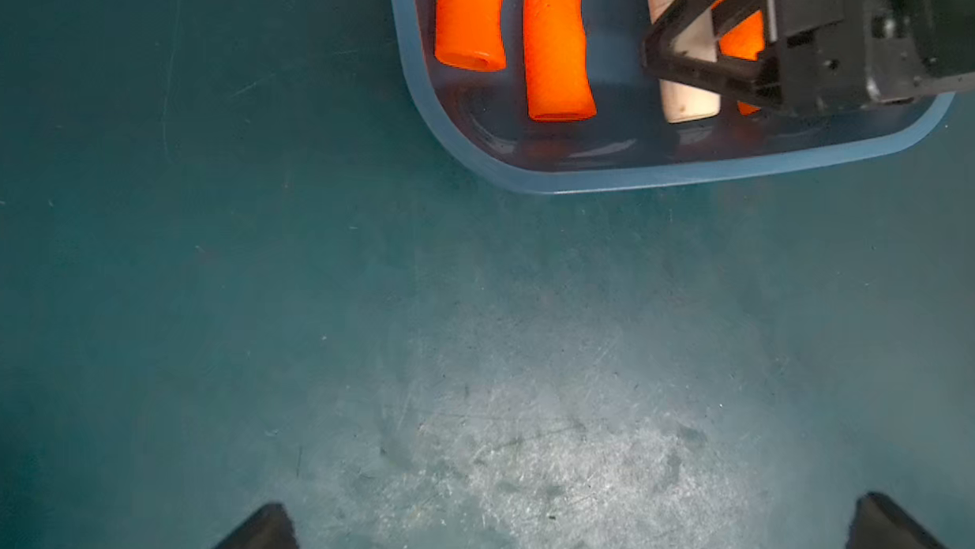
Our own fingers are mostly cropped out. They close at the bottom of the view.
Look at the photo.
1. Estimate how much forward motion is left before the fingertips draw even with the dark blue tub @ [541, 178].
Roughly 122 millimeters.
